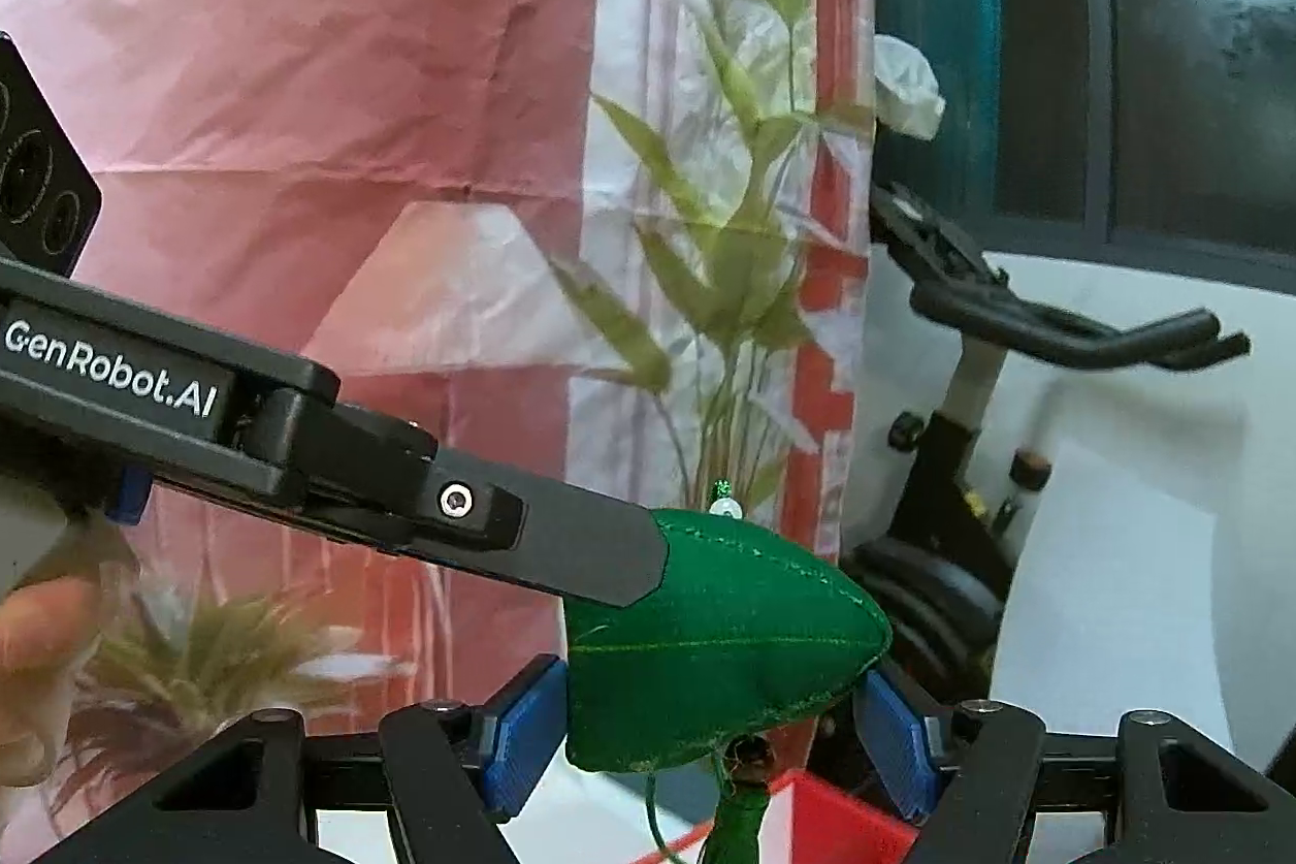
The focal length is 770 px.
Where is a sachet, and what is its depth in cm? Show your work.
Location: (718, 654)
Endpoints: (566, 642), (891, 638)
Span in the image = sqrt((891 - 566)^2 + (642 - 638)^2) = 325 px
Actual span: about 5.7 cm
Depth = focal length * actual span / span in the image = 770 * 5.7 / 325 = 13.5 cm
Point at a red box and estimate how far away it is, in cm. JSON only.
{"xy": [842, 830], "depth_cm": 39.1}
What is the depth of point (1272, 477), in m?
0.866
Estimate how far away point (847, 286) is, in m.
0.826
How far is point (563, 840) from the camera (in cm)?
51.4
